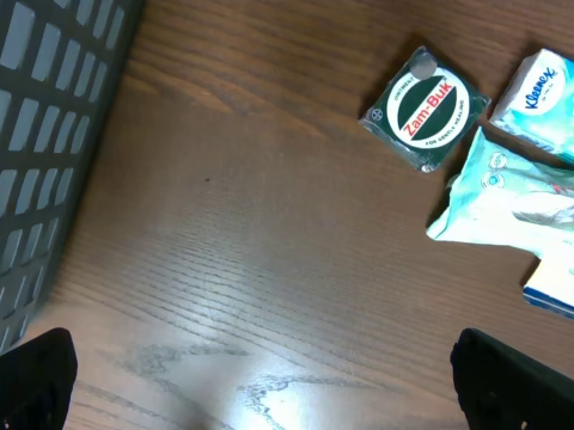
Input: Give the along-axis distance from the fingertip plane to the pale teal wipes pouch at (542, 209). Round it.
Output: The along-axis distance from the fingertips to the pale teal wipes pouch at (542, 209) works out to 16 cm.
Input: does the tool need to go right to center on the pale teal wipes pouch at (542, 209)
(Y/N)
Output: Y
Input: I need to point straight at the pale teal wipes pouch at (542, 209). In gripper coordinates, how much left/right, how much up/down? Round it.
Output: To center the pale teal wipes pouch at (542, 209) on the tool axis, the gripper moves 19 cm right and 4 cm down.
